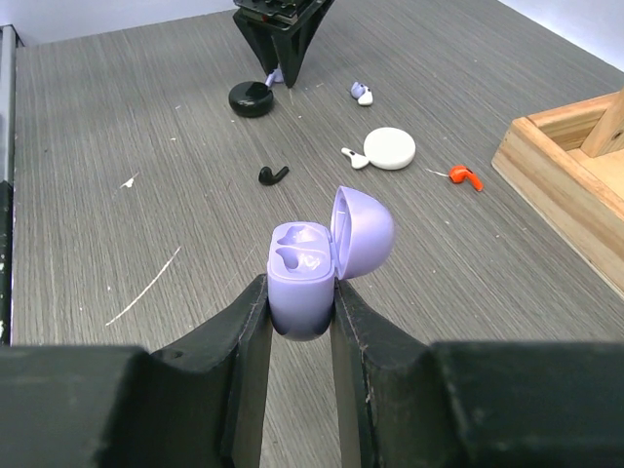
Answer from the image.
Sliding the round white disc straight sideways in the image until it meets the black earbud at [267, 179], which direction would it travel: right or left?
=> left
A speaker who always confuses left and right asks for 'the right one' of the round white disc and the black earbud at [267, 179] in this picture. Which do they actually want, the black earbud at [267, 179] or the round white disc?
=> the black earbud
